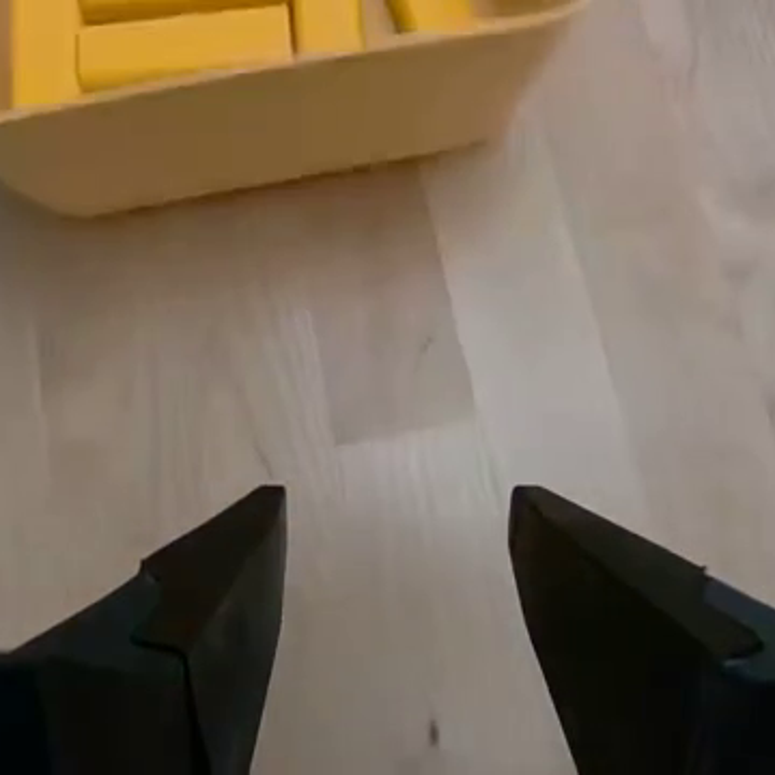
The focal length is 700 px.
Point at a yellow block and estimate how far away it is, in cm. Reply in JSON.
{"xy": [132, 52], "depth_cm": 23.4}
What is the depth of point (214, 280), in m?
0.23
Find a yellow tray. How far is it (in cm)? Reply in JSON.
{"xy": [209, 132], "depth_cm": 18.9}
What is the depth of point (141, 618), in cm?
6.3
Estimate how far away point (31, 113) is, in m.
0.16
